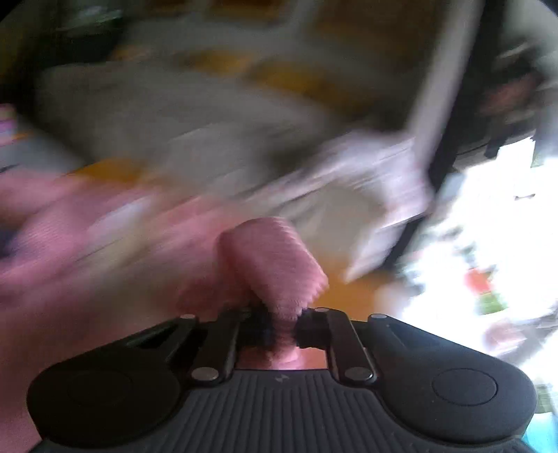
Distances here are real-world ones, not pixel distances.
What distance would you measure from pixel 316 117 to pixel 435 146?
0.67m

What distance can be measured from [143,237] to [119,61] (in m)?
2.35

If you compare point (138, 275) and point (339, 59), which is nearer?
point (138, 275)

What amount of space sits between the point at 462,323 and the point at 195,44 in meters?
2.76

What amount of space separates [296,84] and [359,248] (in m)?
1.12

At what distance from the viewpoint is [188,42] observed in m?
1.52

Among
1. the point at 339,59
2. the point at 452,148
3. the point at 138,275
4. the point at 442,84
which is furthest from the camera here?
the point at 339,59

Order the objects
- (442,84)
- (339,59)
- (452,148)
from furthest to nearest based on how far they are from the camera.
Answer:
(339,59)
(452,148)
(442,84)

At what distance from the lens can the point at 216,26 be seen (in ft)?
4.71

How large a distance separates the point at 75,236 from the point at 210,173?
73.5 centimetres

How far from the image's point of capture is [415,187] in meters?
0.81

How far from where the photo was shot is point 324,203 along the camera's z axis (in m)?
0.85

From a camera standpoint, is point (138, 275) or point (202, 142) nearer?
point (138, 275)

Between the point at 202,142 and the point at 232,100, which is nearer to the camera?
the point at 202,142

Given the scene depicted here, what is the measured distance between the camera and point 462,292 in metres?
1.67

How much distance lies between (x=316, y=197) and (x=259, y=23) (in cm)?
147.7

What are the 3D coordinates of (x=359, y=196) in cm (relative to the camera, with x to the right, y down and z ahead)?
(24.9, -13.0, 80.6)

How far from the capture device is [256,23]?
1.36m

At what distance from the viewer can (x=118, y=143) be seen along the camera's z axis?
3.359 feet

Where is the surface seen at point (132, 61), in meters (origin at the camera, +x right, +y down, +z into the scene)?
(-1.293, -1.512, 1.576)

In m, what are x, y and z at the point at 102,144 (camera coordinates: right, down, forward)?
(-0.933, -0.477, 1.052)

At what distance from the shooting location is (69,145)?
1.11m

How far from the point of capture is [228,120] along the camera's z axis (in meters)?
1.48
